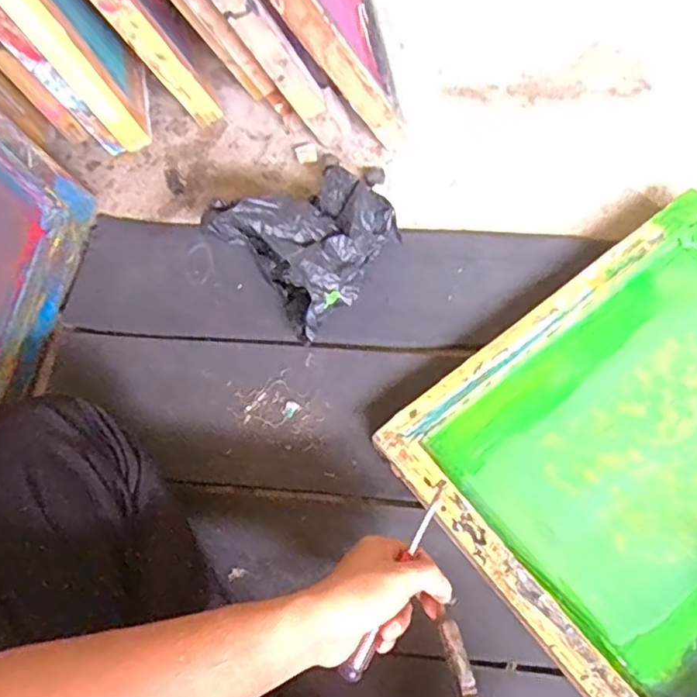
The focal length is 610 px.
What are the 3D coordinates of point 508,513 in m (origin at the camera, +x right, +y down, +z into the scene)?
(0.167, 0.173, 0.639)

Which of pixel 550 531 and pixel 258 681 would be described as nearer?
pixel 258 681

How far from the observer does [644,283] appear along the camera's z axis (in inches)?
29.08

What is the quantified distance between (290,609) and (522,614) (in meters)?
0.239

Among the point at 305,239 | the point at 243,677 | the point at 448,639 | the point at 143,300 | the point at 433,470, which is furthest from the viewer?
the point at 143,300

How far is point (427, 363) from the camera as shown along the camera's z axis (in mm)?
711

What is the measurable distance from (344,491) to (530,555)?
202 millimetres

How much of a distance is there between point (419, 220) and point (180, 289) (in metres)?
0.329

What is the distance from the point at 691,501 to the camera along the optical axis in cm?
63.6

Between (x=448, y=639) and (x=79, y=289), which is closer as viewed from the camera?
(x=448, y=639)

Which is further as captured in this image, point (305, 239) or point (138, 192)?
point (138, 192)

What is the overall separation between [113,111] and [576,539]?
781mm

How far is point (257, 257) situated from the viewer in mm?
777

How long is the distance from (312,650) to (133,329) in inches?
17.67

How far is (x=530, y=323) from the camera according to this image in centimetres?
68.4

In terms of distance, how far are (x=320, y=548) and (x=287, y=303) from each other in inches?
11.22

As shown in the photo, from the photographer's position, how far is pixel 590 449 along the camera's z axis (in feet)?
2.187

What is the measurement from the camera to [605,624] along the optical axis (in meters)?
0.585

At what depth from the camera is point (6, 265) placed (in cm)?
75.0

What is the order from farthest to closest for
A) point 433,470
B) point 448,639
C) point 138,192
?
point 138,192
point 433,470
point 448,639

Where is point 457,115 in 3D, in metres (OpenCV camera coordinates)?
(0.159, -0.341, 0.901)

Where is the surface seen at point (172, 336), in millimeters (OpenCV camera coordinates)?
(-213, -15, 740)

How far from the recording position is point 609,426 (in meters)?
0.673
